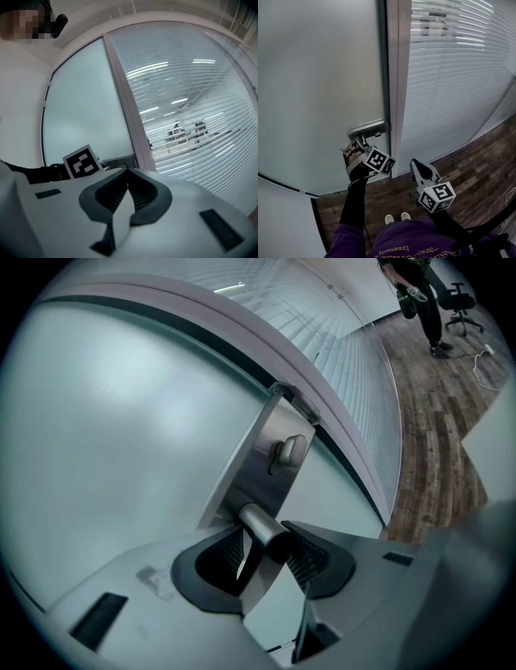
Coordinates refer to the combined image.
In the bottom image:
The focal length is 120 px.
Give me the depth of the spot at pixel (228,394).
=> It's roughly 13.0 cm from the lens.
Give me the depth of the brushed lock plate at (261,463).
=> It's roughly 11.7 cm from the lens.
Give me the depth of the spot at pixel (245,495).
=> It's roughly 11.4 cm from the lens.
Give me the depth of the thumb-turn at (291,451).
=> It's roughly 10.9 cm from the lens.
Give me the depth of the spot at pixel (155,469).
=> It's roughly 10.4 cm from the lens.
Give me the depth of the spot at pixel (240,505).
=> It's roughly 11.3 cm from the lens.
